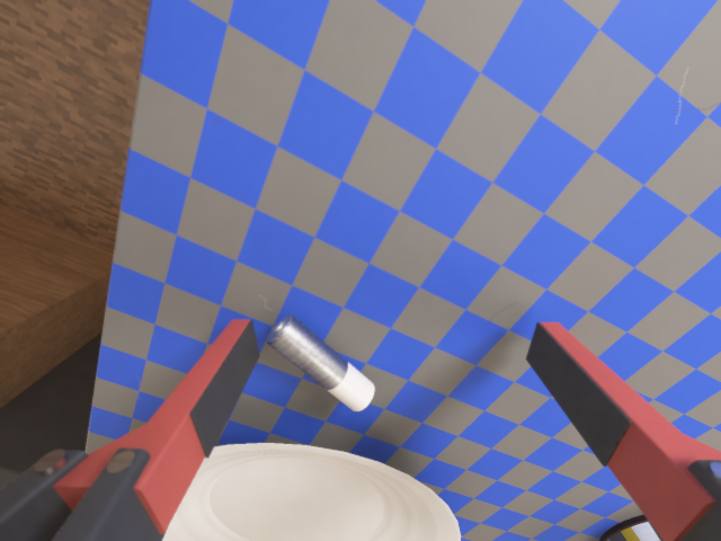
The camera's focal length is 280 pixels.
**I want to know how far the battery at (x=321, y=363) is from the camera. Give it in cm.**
Approximately 11.1 centimeters

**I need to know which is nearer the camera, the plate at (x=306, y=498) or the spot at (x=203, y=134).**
The spot at (x=203, y=134)

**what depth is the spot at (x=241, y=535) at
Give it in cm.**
Approximately 19.0 centimeters

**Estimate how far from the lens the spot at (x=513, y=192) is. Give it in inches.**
Approximately 3.7 inches

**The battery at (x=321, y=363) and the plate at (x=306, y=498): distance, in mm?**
Approximately 118 millimeters

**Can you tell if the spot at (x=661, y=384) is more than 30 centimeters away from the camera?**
No

